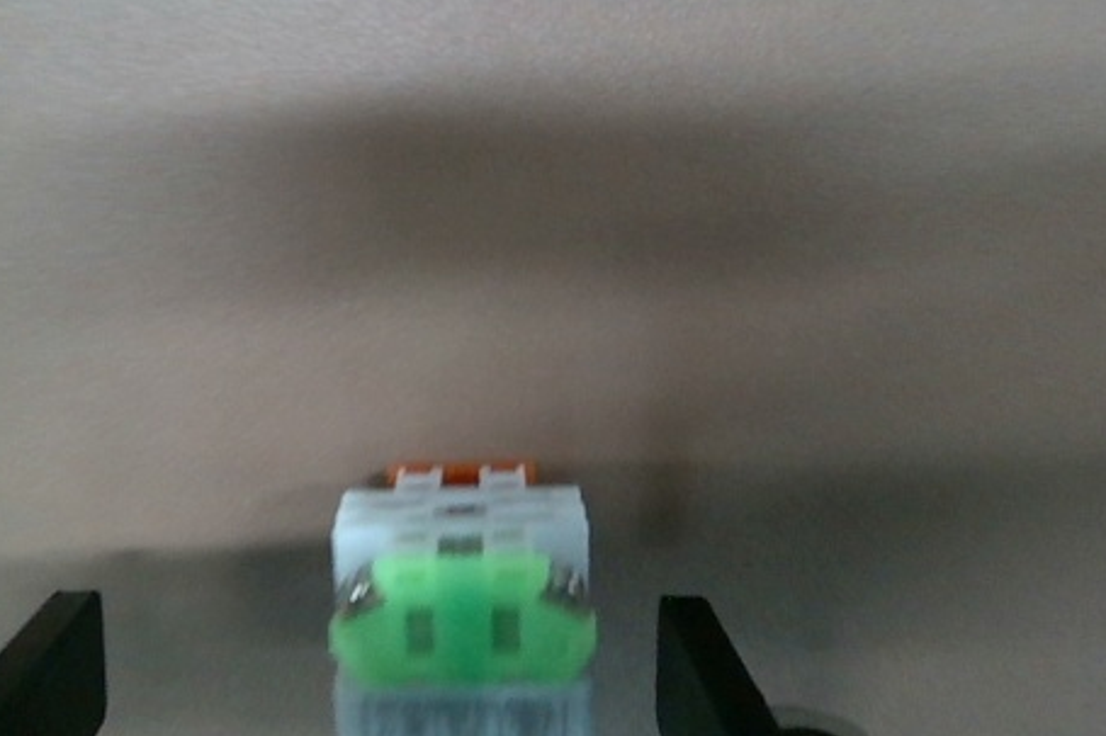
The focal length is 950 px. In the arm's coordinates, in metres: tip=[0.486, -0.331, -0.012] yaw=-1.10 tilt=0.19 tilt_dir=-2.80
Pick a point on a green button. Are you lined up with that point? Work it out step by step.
Green button: at (465, 627)
Where the gripper would land: (383, 616)
Gap right in the image ≈ 0.015 m
Gap up in the image ≈ 0.020 m
Image right, in the arm's axes = (cos(yaw), sin(yaw)) = (cos(-1.10), sin(-1.10)) = (0.454, -0.891)
Image up, in the arm's axes = (-sin(yaw), cos(yaw)) = (0.891, 0.454)
Move = gap right * image right + gap up * image up = 0.015 * (0.454, -0.891) + 0.020 * (0.891, 0.454) = (0.025, -0.004) m
Goal = tip + move = (0.486, -0.331) + (0.025, -0.004) = (0.511, -0.335) m
Distance to move = sqrt(0.025^2 + (-0.004)^2) = 0.025 m
Lined up (within 0.02 m)? 0.025 >= 0.02, so no
